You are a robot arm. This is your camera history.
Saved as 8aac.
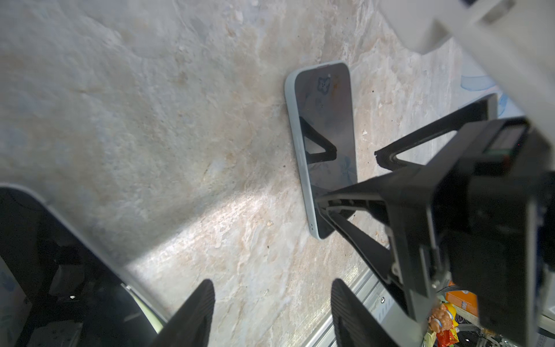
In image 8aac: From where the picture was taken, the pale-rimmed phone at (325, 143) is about 0.179 m away.
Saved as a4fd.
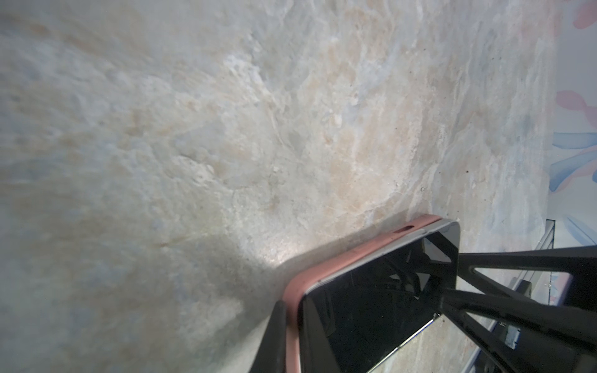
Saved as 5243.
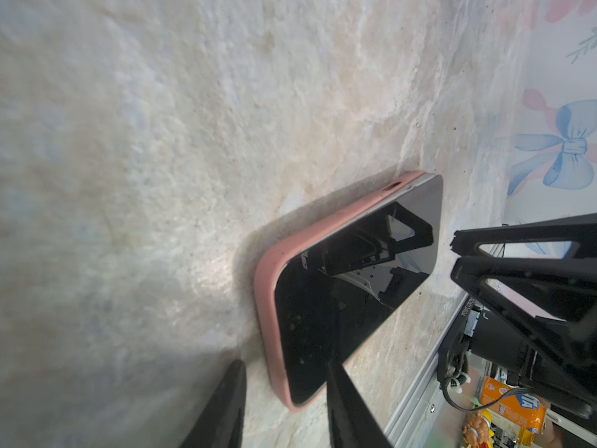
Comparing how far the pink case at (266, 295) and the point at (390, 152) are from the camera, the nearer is the pink case at (266, 295).
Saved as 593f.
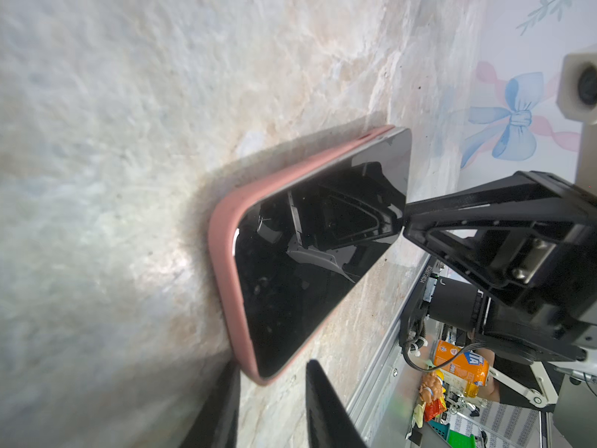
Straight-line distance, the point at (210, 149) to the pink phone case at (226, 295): 0.043 m.
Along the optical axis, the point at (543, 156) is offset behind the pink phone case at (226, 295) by 0.445 m.
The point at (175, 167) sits 0.068 m from the camera.
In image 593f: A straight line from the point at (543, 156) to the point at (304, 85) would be 0.616 m long.
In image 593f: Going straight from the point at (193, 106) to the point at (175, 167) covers 0.018 m.
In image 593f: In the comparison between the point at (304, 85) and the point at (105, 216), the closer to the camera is the point at (105, 216).
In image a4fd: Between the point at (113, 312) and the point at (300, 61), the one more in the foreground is the point at (113, 312).
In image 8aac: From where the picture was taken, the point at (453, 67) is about 0.372 m away.
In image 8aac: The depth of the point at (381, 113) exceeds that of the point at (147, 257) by 0.130 m.
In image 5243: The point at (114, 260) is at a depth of 0.065 m.
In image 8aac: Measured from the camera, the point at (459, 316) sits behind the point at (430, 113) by 0.257 m.
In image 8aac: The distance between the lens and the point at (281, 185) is 0.165 m.
